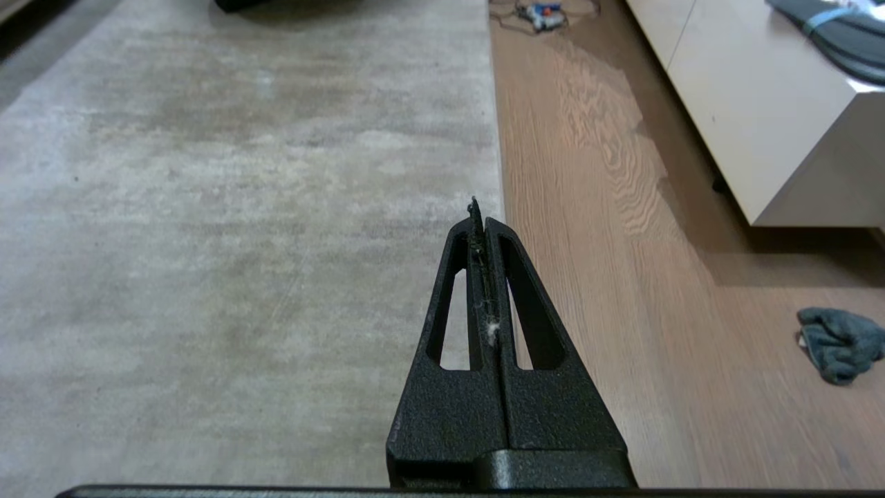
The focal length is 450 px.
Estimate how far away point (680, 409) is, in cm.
75.0
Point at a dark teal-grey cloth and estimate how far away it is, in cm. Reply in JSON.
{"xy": [843, 336], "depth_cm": 77.0}
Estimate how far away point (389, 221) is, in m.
1.017
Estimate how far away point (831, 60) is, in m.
0.676
